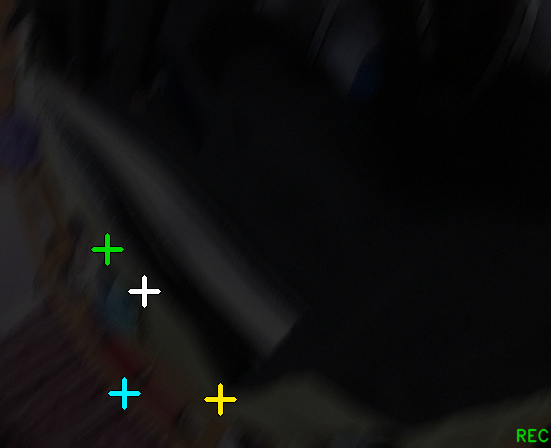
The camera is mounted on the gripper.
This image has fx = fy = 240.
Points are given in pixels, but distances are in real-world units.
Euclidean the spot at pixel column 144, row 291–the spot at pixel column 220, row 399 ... 0.41 meters.
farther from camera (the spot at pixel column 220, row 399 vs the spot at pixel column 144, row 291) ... The spot at pixel column 220, row 399.
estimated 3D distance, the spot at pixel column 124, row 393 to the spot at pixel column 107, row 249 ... 0.51 meters.
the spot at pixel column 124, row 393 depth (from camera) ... 0.55 meters.
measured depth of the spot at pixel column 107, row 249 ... 0.52 meters.
